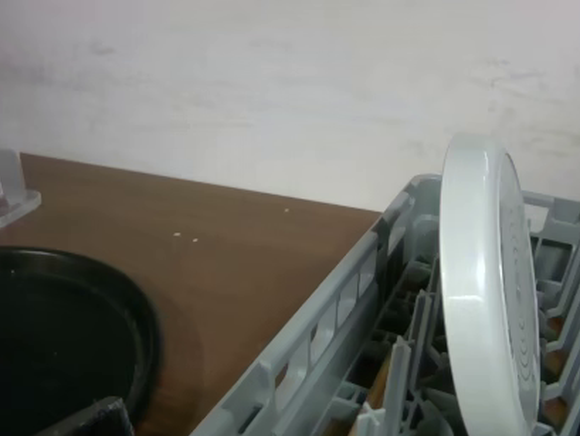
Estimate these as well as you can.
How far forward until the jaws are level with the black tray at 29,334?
23.3 centimeters.
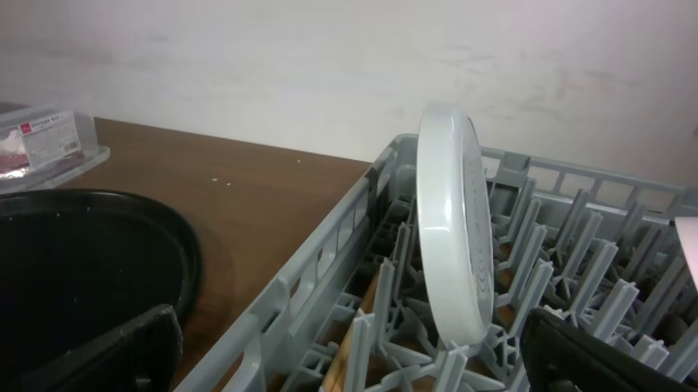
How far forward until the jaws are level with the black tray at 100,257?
23.2 centimeters.
